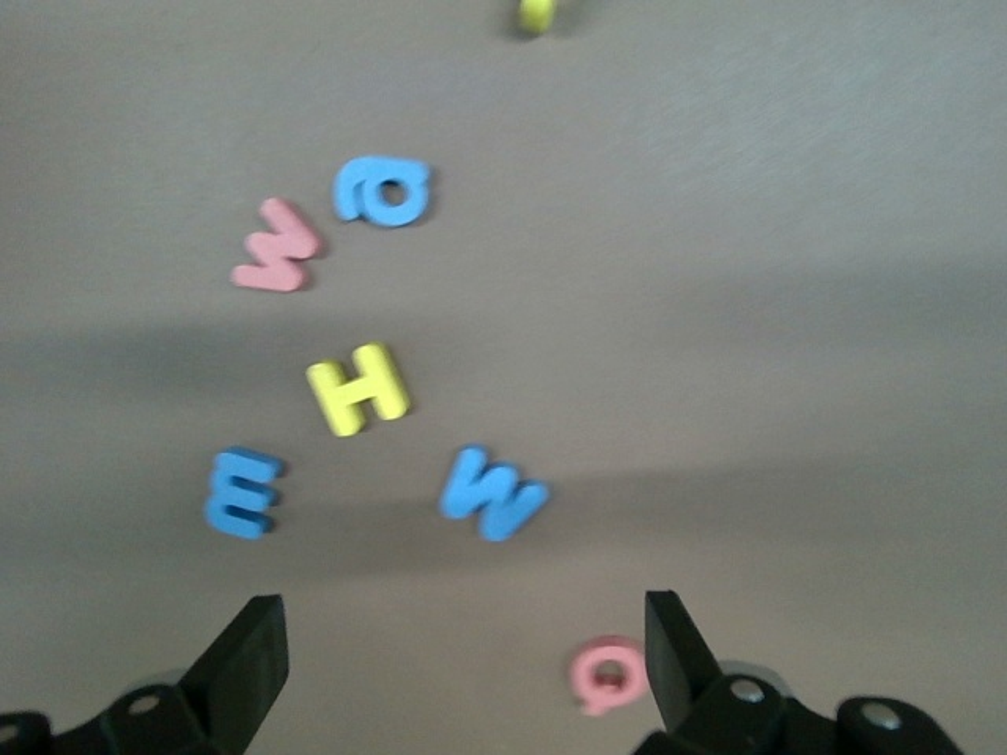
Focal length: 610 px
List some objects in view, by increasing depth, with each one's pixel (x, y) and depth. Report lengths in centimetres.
yellow plastic piece: [378, 383]; 23.9 cm
blue letter W: [507, 502]; 25.0 cm
pink letter Q: [598, 694]; 27.1 cm

